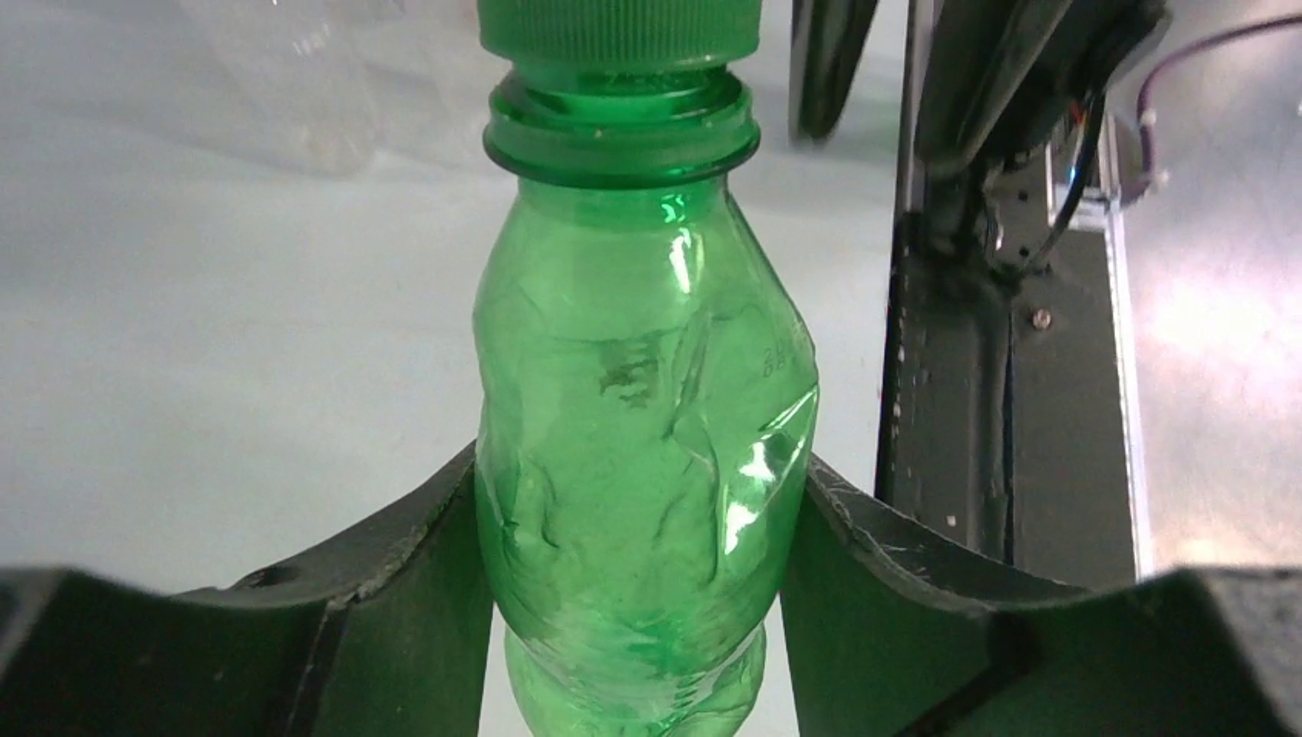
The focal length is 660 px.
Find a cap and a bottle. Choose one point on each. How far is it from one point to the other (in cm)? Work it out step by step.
Cap: pixel (634, 37), depth ≈ 6.3 cm
Bottle: pixel (648, 372), depth ≈ 7.9 cm
Offset across the image ≈ 3.2 cm
Depth offset = 7.9 − 6.3 = 1.6 cm
Total distance = √(offset across the image² + depth offset²) = √(3.2² + 1.6²) = 3.6 cm
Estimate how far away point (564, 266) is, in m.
0.073
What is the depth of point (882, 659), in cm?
7.1
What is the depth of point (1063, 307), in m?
0.368
